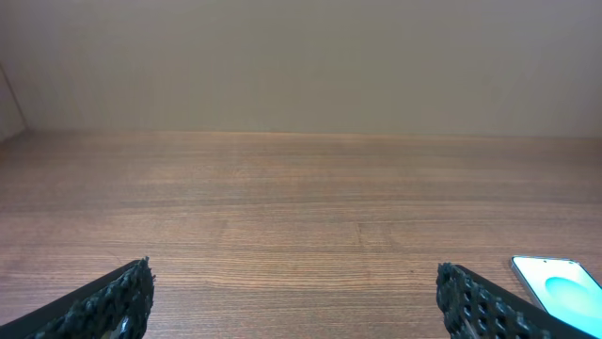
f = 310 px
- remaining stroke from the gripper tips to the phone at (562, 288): 0.144 meters.
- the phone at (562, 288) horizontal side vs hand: Right.
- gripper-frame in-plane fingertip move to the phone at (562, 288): Right 0.256 meters and down 0.161 meters.
